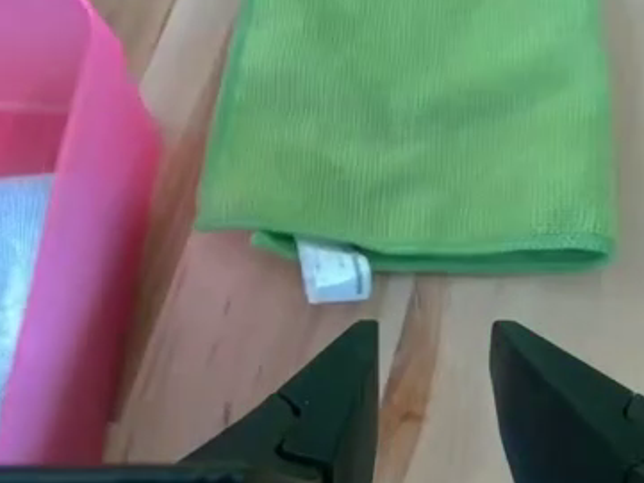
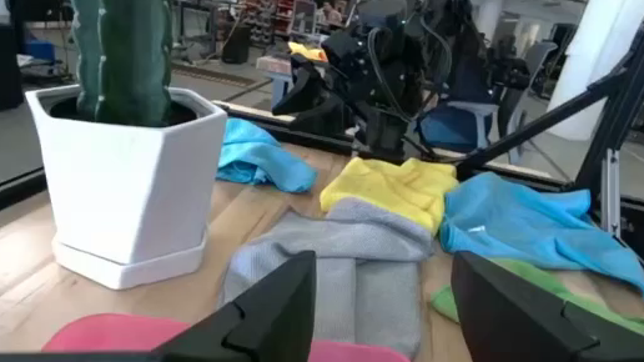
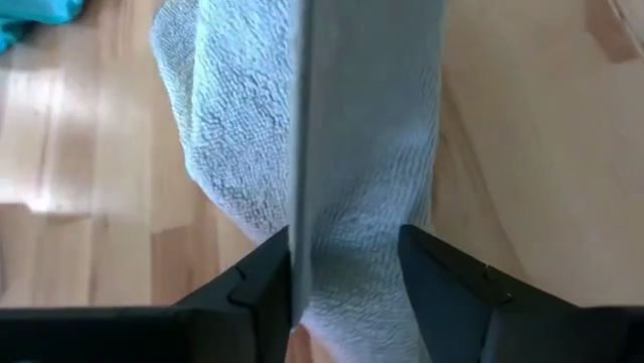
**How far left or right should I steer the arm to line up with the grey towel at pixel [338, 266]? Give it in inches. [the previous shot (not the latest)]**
Approximately 1.0 inches left.

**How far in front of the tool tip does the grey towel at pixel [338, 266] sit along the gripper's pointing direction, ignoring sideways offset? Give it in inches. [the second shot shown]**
9.6 inches more.

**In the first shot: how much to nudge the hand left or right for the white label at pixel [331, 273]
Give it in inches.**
I'd say 1.3 inches left.

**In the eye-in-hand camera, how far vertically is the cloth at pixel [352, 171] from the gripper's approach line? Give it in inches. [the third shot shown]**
Offset is 0.7 inches up.

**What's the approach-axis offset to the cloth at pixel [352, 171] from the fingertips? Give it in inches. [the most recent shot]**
0.7 inches along the approach axis.

